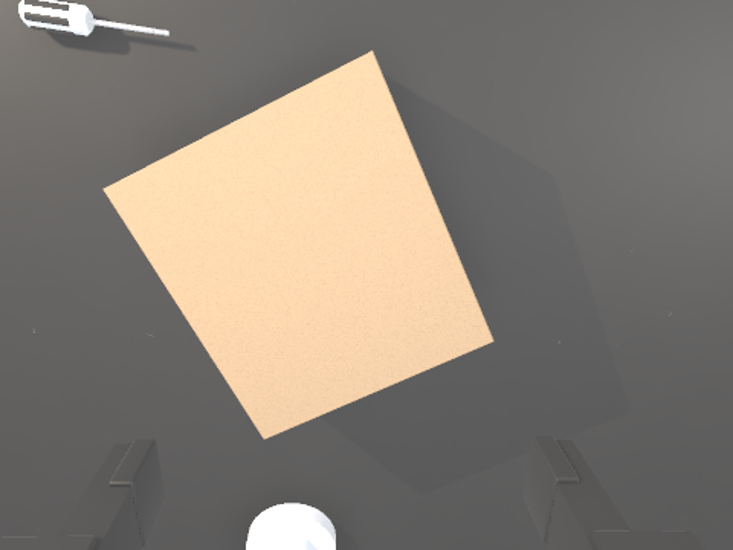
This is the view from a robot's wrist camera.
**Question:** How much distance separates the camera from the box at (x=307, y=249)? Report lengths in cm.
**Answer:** 31.9 cm.

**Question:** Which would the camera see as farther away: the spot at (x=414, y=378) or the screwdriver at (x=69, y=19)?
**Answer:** The spot at (x=414, y=378).

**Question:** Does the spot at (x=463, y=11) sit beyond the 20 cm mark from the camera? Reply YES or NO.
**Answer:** YES.

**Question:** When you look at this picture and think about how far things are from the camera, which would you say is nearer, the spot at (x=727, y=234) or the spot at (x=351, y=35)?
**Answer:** The spot at (x=351, y=35).

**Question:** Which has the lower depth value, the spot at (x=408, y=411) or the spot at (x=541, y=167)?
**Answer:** The spot at (x=541, y=167).

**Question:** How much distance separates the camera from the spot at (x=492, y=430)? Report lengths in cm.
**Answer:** 47.4 cm.

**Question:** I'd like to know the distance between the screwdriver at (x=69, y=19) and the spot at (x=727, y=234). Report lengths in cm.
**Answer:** 53.2 cm.

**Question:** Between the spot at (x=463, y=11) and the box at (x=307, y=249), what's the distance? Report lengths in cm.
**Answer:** 20.7 cm.

